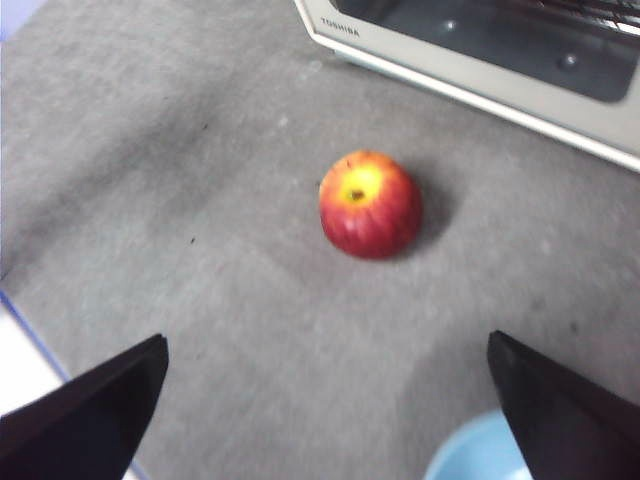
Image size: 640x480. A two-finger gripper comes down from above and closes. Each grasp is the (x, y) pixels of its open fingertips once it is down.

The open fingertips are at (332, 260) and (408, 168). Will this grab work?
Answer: Yes

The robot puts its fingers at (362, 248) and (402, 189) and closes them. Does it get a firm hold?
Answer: No

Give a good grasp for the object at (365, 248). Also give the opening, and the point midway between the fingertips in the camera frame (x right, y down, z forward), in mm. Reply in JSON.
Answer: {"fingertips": [[316, 239], [430, 182]], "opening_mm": 90, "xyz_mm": [31, -19, 321]}

